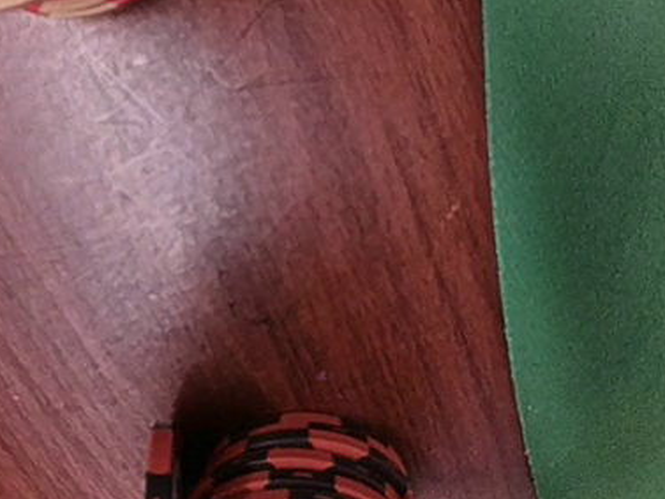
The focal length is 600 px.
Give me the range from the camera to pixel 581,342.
about 9.6 cm
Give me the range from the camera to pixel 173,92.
about 8.5 cm
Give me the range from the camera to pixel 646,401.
about 10.0 cm
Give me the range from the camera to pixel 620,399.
about 9.9 cm
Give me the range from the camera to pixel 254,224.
about 9.1 cm
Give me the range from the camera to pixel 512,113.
about 8.4 cm
